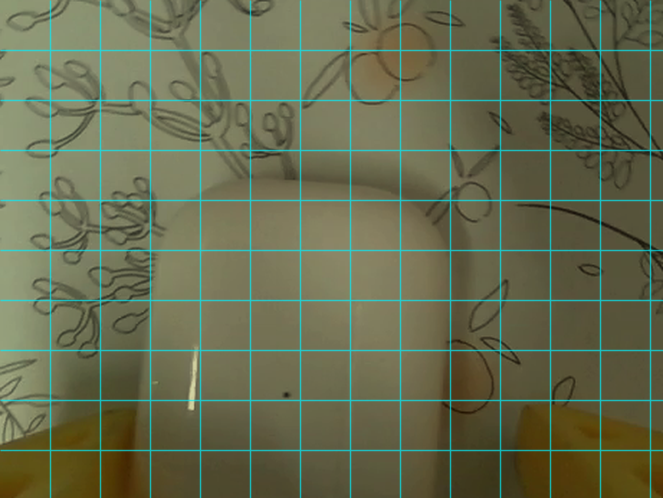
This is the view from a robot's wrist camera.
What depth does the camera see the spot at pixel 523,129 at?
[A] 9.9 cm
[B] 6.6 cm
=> A
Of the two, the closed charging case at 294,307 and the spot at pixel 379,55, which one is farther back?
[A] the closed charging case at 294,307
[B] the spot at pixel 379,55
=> B
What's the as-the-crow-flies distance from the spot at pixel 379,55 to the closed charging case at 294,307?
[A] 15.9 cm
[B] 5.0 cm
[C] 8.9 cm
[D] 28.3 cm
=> B
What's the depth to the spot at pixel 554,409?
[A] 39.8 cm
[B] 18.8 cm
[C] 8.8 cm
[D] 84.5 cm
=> C
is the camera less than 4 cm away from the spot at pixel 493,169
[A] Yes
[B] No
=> B
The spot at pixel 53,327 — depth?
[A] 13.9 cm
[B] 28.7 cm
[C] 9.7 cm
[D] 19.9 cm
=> C
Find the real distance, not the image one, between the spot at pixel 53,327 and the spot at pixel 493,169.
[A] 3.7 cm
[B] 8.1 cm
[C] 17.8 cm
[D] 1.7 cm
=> B
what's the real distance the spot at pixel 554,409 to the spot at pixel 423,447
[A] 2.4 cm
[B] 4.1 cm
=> A
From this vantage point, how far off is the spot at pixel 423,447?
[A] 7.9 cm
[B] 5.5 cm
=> A
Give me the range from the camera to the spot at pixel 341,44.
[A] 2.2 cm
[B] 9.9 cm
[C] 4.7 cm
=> B
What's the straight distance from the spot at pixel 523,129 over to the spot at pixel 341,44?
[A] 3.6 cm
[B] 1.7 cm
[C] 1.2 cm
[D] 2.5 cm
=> A
